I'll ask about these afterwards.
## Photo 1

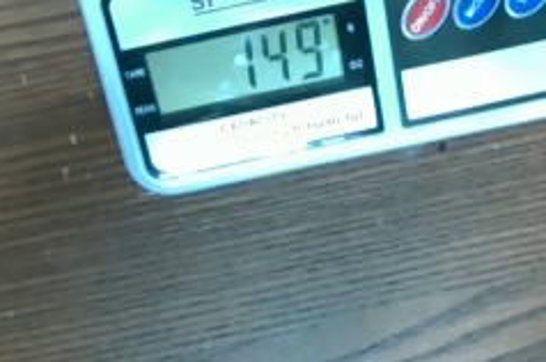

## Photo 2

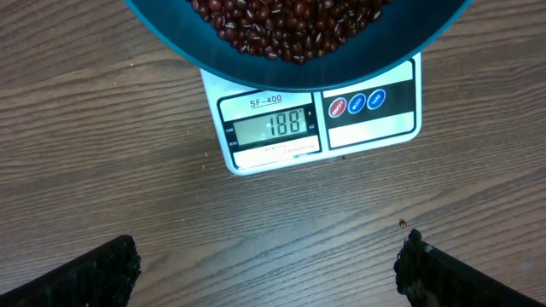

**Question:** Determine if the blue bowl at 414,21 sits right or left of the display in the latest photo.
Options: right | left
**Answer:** right

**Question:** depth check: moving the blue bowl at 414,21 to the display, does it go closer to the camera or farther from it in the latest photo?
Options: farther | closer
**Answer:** farther

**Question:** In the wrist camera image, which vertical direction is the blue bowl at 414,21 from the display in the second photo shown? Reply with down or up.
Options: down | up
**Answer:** up

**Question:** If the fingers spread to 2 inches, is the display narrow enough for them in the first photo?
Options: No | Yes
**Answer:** Yes

